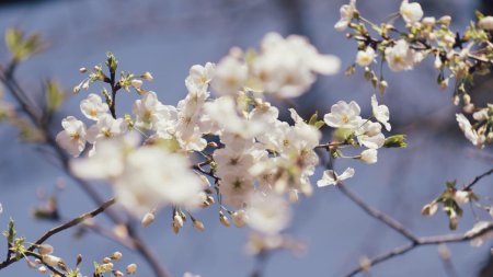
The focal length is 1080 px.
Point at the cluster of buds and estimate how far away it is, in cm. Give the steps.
Position in the image: (450, 203)
Edge pixels: (423, 215), (472, 192)
Apparent span = √((472 - 423)² + (215 - 192)²) = 54 px
True span ≈ 4.5 cm
Depth = focal length × true span / apparent span = 1080 × 4.5 / 54 = 90.0 cm
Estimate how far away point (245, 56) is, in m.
0.751
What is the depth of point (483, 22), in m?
0.900
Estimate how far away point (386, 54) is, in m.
0.928
